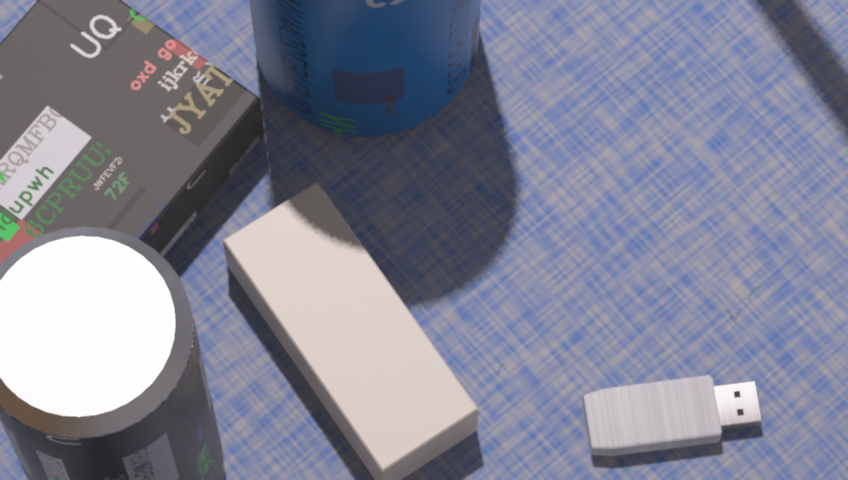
Query: Range to the point at (761, 91)?
Result: 34.2in
Query: Can you tell how far the block at (350, 335) is from the camera?
Result: 32.3in
Query: The point at (466, 240) — depth?
Result: 33.6in
Query: Estimate how far from the lens the USB stick at (667, 414) is.
Result: 32.5in
Query: Length of the straight line joining the point at (761, 91) and the USB stick at (667, 414)?
Result: 4.2in
Query: At what distance from the camera does the point at (535, 28) appear?
Result: 34.5in
Query: What's the camera's distance to the point at (109, 52)?
Result: 33.1in
Query: Looking at this photo, would you say the point at (204, 320) is nearer to the camera than the point at (155, 377)? Return a boolean.
Result: false
